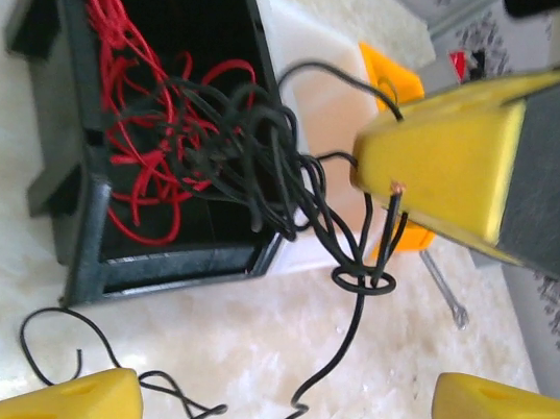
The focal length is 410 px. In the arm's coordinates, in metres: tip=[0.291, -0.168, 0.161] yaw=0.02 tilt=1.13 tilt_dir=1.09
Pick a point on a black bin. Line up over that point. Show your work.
Black bin: pixel (83, 260)
Spot straight below the gripper: (58, 413)
Error right in the image ≈ -0.021 m (as if seen from straight overhead; perspective puts the point's pixel right of the landing spot)
Error up in the image ≈ 0.054 m
Image right, in the arm's axes = (cos(yaw), sin(yaw)) = (cos(0.02), sin(0.02)) = (1.000, 0.020)
Image up, in the arm's axes = (-sin(yaw), cos(yaw)) = (-0.020, 1.000)
Move = error right · image right + error up · image up = -0.021 · (1.000, 0.020) + 0.054 · (-0.020, 1.000) = (-0.022, 0.054) m
Target = tip + move = (0.291, -0.168) + (-0.022, 0.054) = (0.269, -0.114) m
Distance to move = √((-0.022)² + 0.054²) = 0.058 m
Lined up before moving (within 0.02 m)? 0.058 ≥ 0.02, so no
